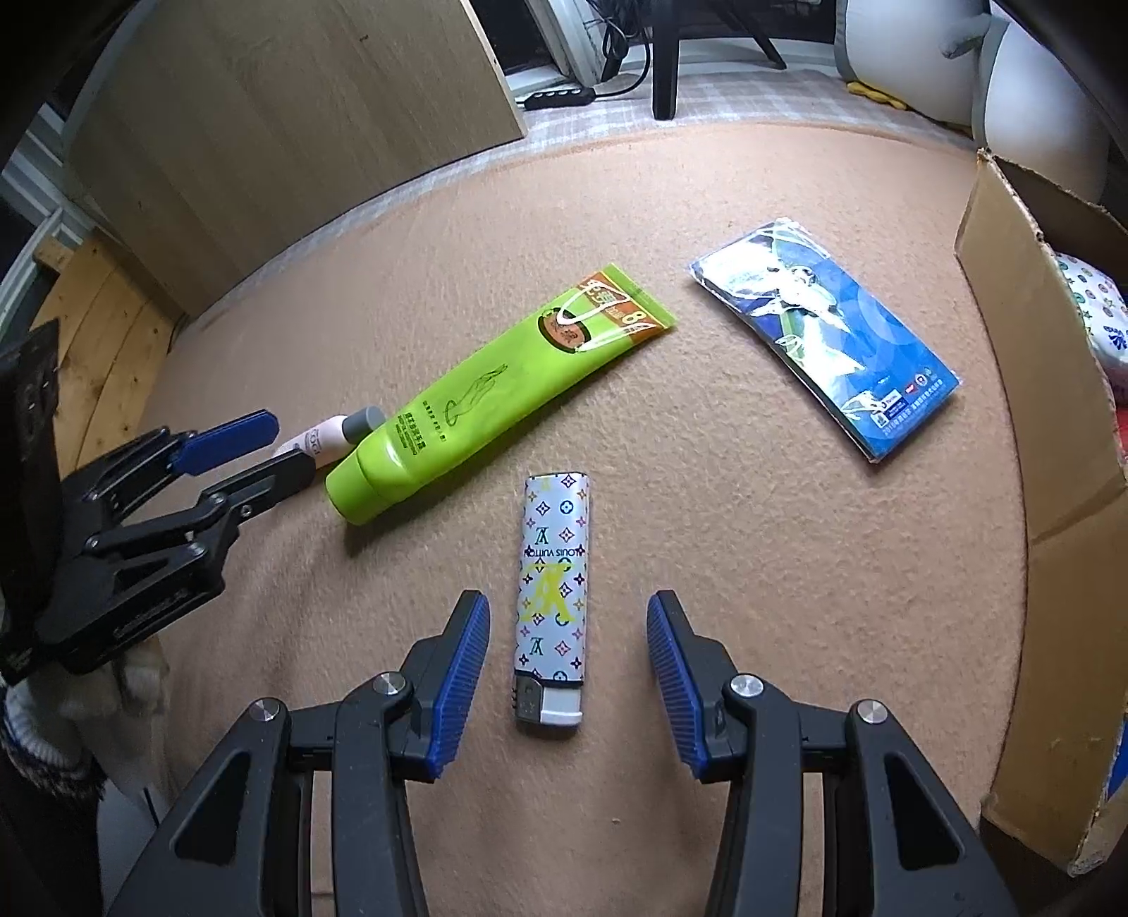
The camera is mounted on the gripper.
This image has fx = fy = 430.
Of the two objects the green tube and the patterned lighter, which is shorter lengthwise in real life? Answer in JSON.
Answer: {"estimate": "patterned lighter"}
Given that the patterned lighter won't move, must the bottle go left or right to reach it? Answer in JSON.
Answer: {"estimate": "right"}
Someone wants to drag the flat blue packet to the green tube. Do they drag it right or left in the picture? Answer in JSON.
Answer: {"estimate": "left"}
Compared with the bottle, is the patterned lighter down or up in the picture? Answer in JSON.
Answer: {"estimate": "down"}
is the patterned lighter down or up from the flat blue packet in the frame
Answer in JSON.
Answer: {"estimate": "down"}
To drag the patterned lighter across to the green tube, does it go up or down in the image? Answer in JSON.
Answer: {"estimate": "up"}
